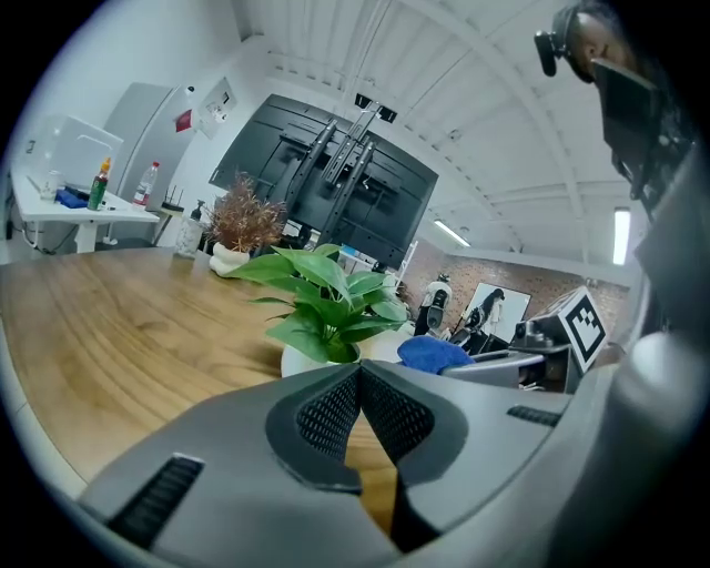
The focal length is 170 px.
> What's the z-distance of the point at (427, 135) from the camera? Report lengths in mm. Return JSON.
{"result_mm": 1819}
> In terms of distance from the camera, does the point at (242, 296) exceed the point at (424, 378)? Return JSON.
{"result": true}
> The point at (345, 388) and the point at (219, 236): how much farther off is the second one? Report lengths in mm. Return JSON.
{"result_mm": 284}
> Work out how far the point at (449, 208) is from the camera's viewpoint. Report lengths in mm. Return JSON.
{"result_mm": 3247}
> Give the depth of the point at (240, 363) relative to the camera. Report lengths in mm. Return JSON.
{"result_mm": 192}
